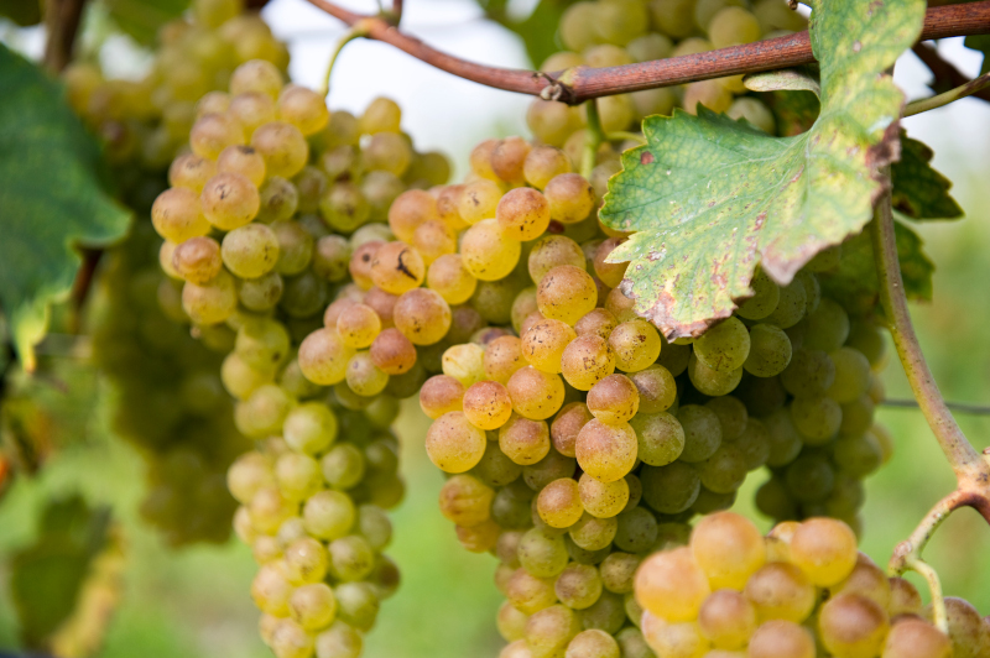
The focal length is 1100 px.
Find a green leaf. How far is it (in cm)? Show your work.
Pixel: (56, 567)
Edges: (25, 643), (84, 501)
Size in the image = √((84 - 25)² + (643 - 501)²) = 154 px
Physical size ≈ 6.3 cm
Depth = focal length × physical size / size in the image = 1100 × 6.3 / 154 = 45.0 cm
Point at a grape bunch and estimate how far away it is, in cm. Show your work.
Pixel: (270, 317)
Edges: (270, 64), (329, 653)
Size in the image = √((329 - 270)² + (653 - 64)²) = 592 px
Physical size ≈ 15.3 cm
Depth = focal length × physical size / size in the image = 1100 × 15.3 / 592 = 28.4 cm
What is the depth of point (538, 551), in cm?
24.8
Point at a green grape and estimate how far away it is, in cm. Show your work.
Pixel: (672, 585)
Edges: (645, 559), (698, 611)
Size in the image = √((698 - 645)² + (611 - 559)²) = 74 px
Physical size ≈ 1.4 cm
Depth = focal length × physical size / size in the image = 1100 × 1.4 / 74 = 20.8 cm
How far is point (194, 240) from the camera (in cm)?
27.3
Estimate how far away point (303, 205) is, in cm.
29.2
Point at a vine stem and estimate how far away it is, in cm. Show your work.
Pixel: (592, 140)
Edges: (588, 179), (595, 100)
Size in the image = √((595 - 588)² + (179 - 100)²) = 79 px
Physical size ≈ 2.0 cm
Depth = focal length × physical size / size in the image = 1100 × 2.0 / 79 = 27.8 cm
